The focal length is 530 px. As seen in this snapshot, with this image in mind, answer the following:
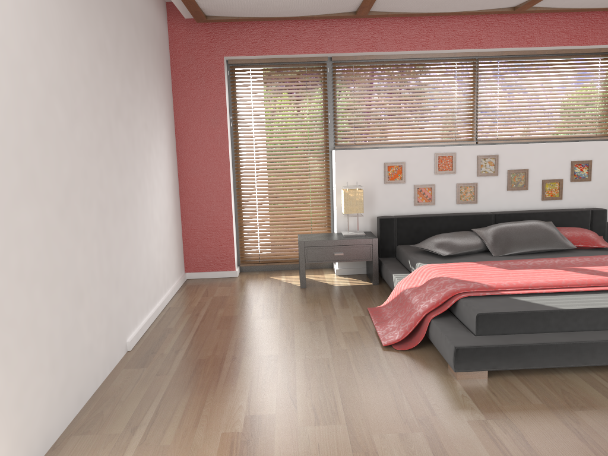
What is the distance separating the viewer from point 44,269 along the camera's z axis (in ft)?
7.35

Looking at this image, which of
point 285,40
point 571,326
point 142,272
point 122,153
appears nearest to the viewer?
point 571,326

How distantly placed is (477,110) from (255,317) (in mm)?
3113

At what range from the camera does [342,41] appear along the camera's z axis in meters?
4.92

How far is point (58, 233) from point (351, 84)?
11.6 feet

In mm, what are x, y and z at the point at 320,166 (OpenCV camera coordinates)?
(163, -613, 5251)

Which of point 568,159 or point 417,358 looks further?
point 568,159

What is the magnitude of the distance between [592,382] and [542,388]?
28cm

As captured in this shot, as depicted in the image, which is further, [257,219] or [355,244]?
[257,219]

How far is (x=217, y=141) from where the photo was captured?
501 centimetres

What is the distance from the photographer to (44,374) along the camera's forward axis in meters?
2.21

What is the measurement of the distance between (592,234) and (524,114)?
149cm

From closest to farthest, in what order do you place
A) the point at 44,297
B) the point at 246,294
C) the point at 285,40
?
1. the point at 44,297
2. the point at 246,294
3. the point at 285,40

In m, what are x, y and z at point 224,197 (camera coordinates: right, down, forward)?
(-0.77, -0.30, 5.09)

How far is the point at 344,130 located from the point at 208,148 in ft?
4.38

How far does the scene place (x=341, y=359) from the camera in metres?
3.06

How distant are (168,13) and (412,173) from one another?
270 centimetres

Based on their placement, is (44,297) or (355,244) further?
(355,244)

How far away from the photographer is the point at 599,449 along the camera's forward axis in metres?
2.08

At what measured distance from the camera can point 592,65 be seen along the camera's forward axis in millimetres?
5257

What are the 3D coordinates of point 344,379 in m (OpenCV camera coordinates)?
(0.22, 0.80, 2.80)

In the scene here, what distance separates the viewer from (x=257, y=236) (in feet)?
17.6

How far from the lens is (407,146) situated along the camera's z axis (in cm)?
528
